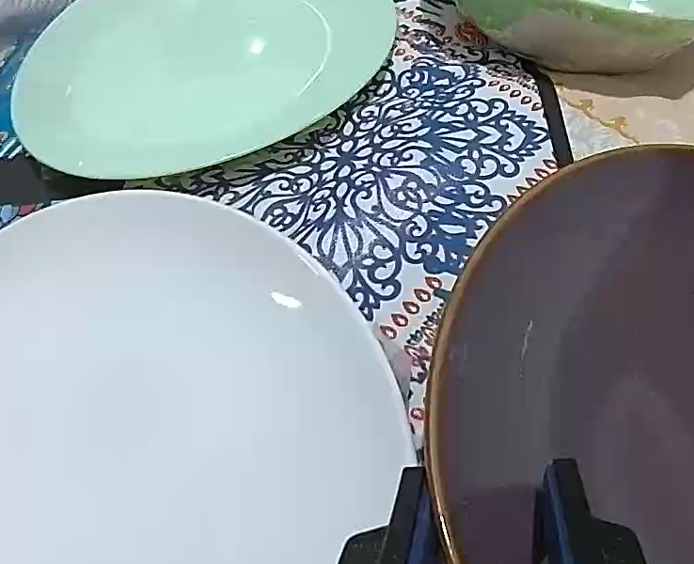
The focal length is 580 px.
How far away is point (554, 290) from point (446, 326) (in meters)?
0.04

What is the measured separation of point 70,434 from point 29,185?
116 millimetres

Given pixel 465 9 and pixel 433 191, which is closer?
pixel 433 191

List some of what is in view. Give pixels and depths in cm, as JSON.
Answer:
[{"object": "green plate", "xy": [202, 58], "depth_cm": 25.4}, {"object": "white plate", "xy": [118, 406], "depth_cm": 16.1}, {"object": "patchwork cloth", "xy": [400, 180], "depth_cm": 19.3}]

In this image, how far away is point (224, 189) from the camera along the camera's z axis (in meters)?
0.21

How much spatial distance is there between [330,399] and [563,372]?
6.1cm

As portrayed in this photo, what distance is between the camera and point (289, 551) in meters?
0.13

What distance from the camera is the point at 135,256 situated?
0.588 feet

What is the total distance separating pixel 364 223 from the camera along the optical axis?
0.19 m

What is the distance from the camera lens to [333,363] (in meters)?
0.15

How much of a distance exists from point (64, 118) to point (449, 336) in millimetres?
197

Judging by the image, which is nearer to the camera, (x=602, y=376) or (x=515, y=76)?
(x=602, y=376)

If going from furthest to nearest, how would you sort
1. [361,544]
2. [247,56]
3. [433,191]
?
[247,56], [433,191], [361,544]

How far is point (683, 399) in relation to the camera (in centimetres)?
13.5

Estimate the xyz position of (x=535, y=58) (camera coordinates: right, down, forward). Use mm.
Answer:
(75, -96, 223)

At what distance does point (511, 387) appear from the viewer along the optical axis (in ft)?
0.42

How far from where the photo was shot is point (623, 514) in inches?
4.59

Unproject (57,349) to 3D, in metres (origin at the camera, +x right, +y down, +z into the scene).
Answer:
(-0.094, 0.018, 0.168)
